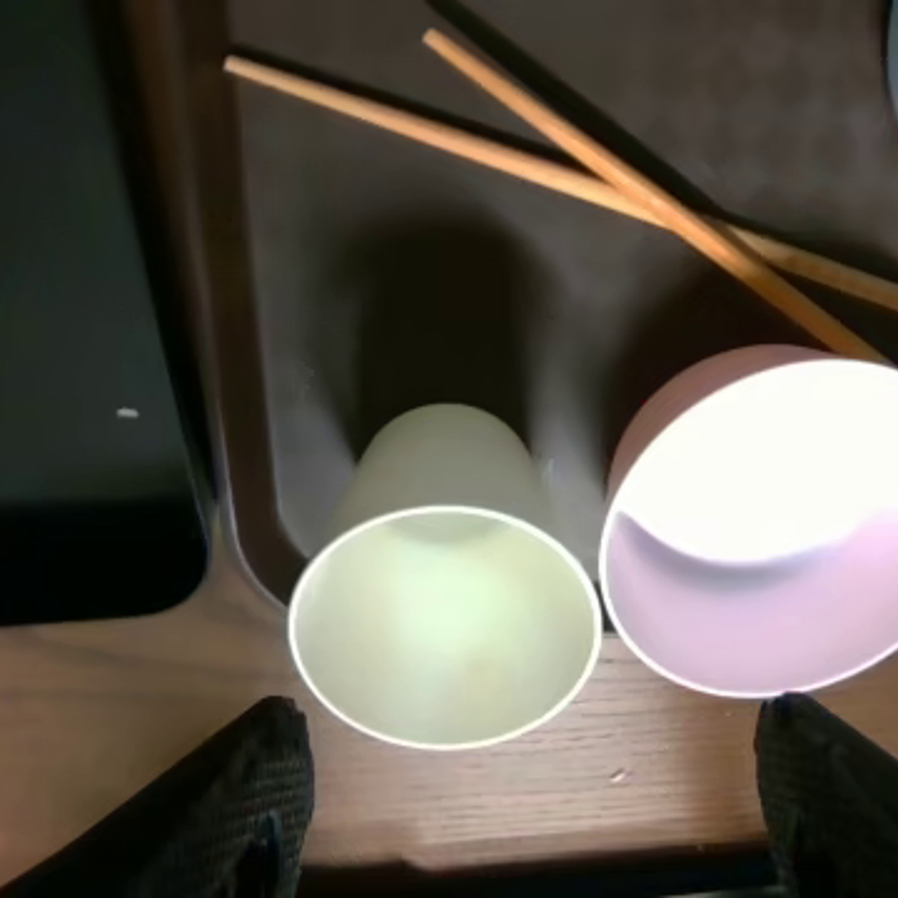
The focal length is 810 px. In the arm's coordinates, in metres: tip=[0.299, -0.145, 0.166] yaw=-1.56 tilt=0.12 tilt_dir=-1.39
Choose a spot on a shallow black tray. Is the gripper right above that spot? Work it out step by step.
Shallow black tray: at (412, 283)
Where the gripper would land: (459, 322)
Error right in the picture: about -0.014 m
Error up in the picture: about 0.013 m
Picture right, in the arm's axes = (cos(yaw), sin(yaw)) = (cos(-1.56), sin(-1.56)) = (0.011, -1.000)
Picture up, in the arm's axes = (-sin(yaw), cos(yaw)) = (1.000, 0.011)
Move = error right * picture right + error up * picture up = -0.014 * (0.011, -1.000) + 0.013 * (1.000, 0.011) = (0.013, 0.014) m
Goal = tip + move = (0.299, -0.145) + (0.013, 0.014) = (0.312, -0.131) m
Distance to move = sqrt(0.013^2 + 0.014^2) = 0.019 m
Lined up (within 0.02 m)? 0.019 < 0.02, so yes
